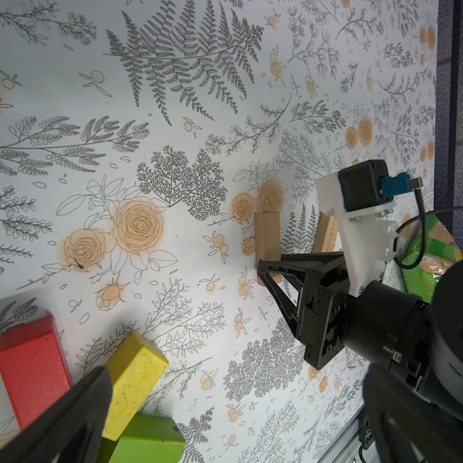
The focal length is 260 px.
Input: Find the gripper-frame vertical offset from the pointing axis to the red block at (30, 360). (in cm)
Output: It's 4.5cm down.
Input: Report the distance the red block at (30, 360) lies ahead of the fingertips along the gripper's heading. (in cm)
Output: Roughly 4.2cm ahead of the tips.
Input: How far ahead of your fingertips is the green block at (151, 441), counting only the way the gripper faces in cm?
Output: Looks like 4.8cm.
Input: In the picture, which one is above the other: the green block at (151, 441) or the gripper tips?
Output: The gripper tips appear above the green block at (151, 441) in the picture.
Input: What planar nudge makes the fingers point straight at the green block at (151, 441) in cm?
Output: 6.4cm left and 14.0cm down.
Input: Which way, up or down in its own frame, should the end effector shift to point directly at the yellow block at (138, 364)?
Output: The gripper should go down.
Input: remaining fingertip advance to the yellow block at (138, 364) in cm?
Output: Something like 6.6cm.
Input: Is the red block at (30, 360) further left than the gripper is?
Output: yes
